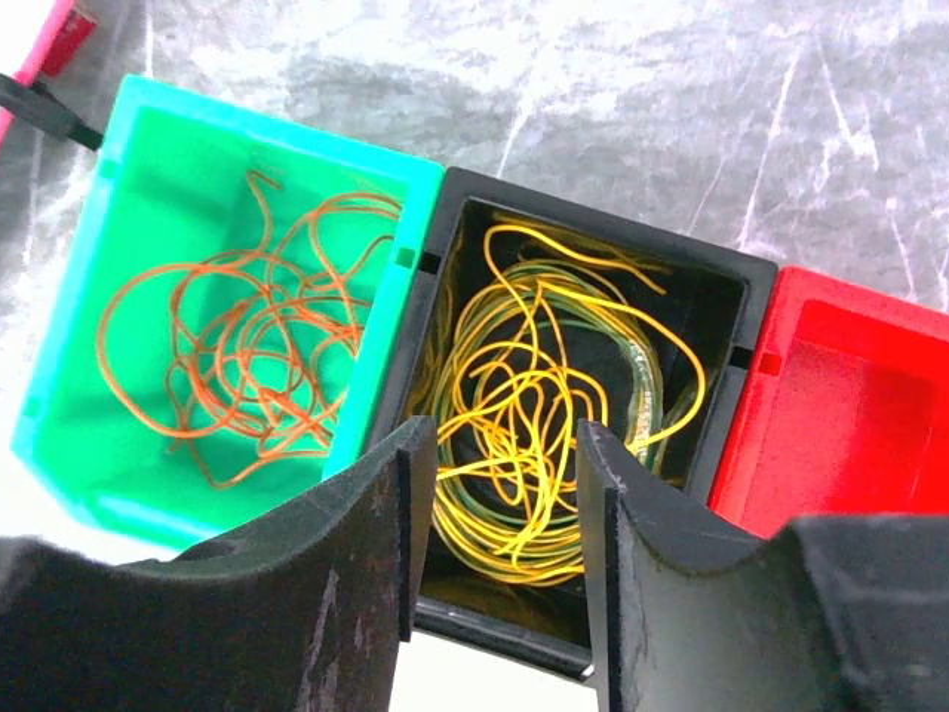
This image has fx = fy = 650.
Relative to the camera, the red plastic bin at (914,414) sits at a depth of 29.2 centimeters.
The gap between the jaw tips and the black bin at (521,622) is about 14.1 centimeters.
Measured from the fingertips, the green plastic bin at (171,211) is 19.4 centimeters away.
